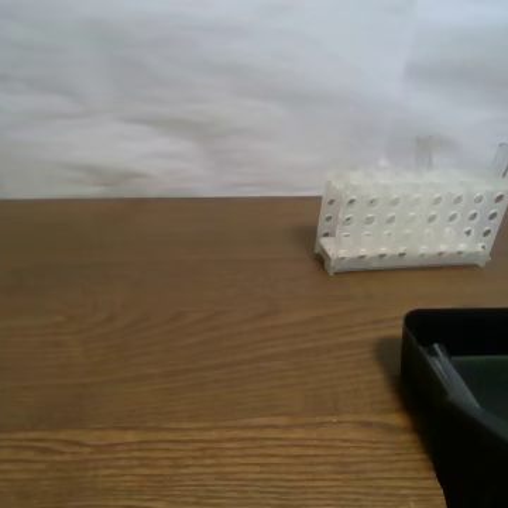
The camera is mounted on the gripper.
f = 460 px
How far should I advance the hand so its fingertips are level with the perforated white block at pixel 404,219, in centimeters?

about 35.3 cm

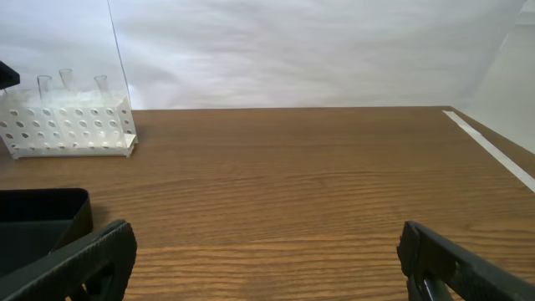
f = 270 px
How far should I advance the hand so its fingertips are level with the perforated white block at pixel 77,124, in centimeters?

about 27.3 cm

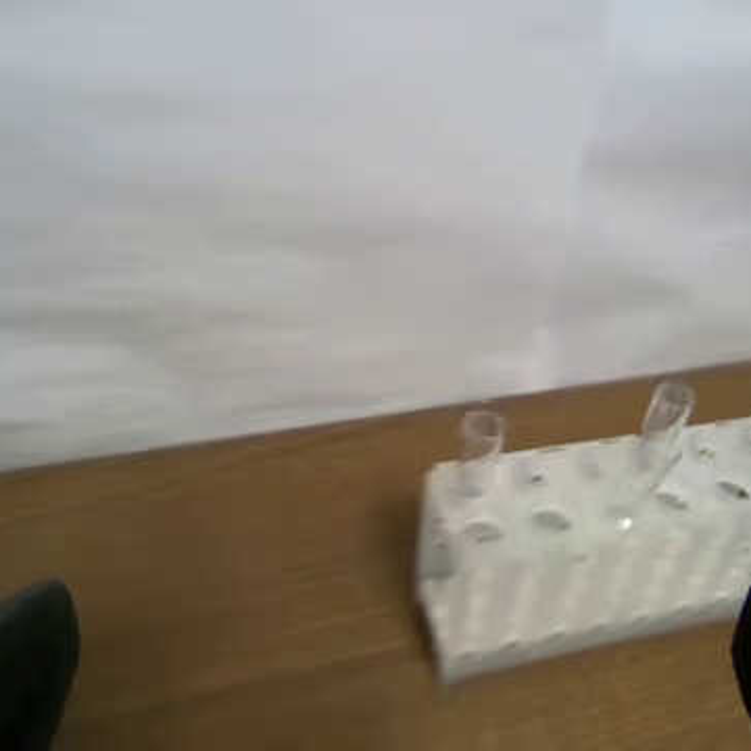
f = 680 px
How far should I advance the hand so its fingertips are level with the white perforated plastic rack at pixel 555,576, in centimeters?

about 14.3 cm

